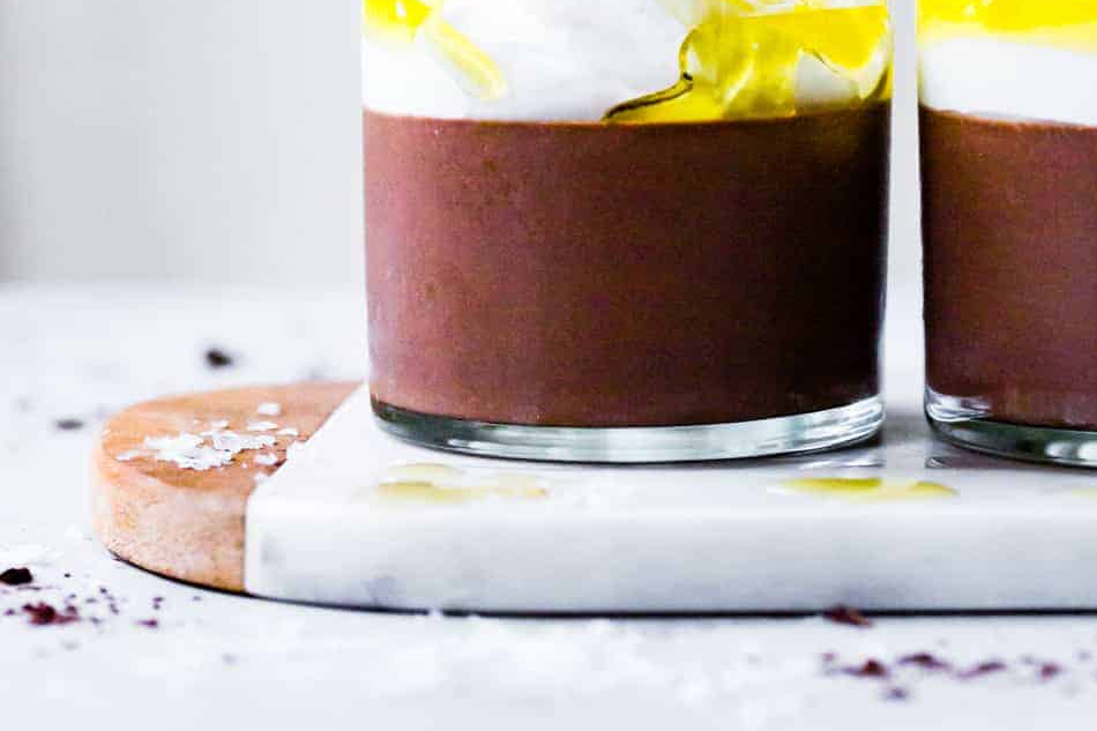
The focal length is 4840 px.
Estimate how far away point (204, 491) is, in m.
0.713
